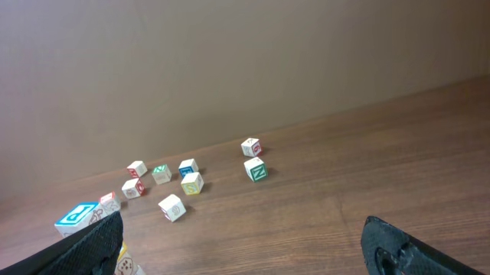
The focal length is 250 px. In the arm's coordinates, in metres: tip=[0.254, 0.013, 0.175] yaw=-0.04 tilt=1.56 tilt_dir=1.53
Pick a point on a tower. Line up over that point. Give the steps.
Tower: pixel (80, 214)
Where the gripper would land: below the picture
Gap right in the picture ≈ -0.166 m
Gap up in the picture ≈ 0.100 m
Picture right, in the arm's axes = (cos(yaw), sin(yaw)) = (cos(-0.04), sin(-0.04)) = (0.999, -0.040)
Picture up, in the arm's axes = (-sin(yaw), cos(yaw)) = (0.040, 0.999)
Move = gap right × picture right + gap up × picture up = -0.166 × (0.999, -0.040) + 0.100 × (0.040, 0.999) = (-0.162, 0.107) m
Target = tip + move = (0.254, 0.013) + (-0.162, 0.107) = (0.092, 0.120) m
Length of the move = √((-0.162)² + 0.107²) = 0.194 m
Lined up already (within 0.02 m)? 0.194 ≥ 0.02, so no
